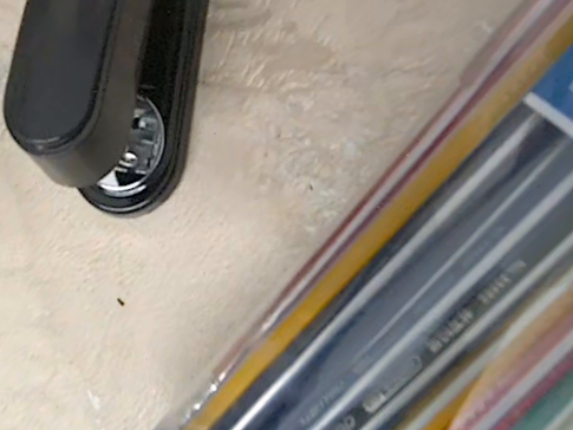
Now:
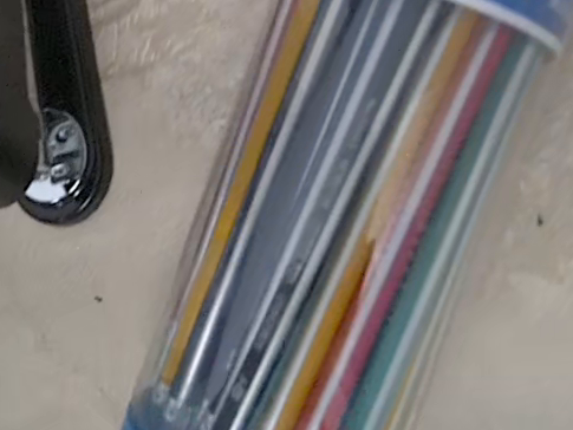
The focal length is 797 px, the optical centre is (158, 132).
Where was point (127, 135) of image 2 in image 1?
[206, 150]
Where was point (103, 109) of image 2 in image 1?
[191, 114]
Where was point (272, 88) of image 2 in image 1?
[407, 194]
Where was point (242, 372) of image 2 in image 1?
out of view
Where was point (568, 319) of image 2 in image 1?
out of view
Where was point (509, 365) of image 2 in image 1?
out of view
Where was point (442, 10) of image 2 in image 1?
out of view
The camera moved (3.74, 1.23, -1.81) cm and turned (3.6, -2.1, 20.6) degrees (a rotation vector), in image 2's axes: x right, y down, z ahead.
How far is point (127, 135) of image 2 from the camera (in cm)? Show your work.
Match in image 1: (206, 150)
Lens distortion: small
Without the rotation = (206, 150) rotated by (-3.6, 2.1, -20.6) degrees = (247, 176)
Parallax in x = 247 - 127 = 120 px
Pixels from centre = 247 - 158 = 89 px
Depth = (focal length * move right - pixels from centre * move ahead) / parallax = (797 * 3.74 - 89 * (-1.81)) / 120 = (2980.78 - (-161.09)) / 120 = 3141.87 / 120 = 26.2 cm
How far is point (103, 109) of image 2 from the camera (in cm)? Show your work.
Match in image 1: (191, 114)
Lens distortion: small
Without the rotation = (191, 114) rotated by (-3.6, 2.1, -20.6) degrees = (220, 147)
Parallax in x = 220 - 103 = 117 px
Pixels from centre = 220 - 158 = 62 px
Depth = (focal length * move right - pixels from centre * move ahead) / parallax = (797 * 3.74 - 62 * (-1.81)) / 117 = (2980.78 - (-112.22)) / 117 = 3093 / 117 = 26.4 cm
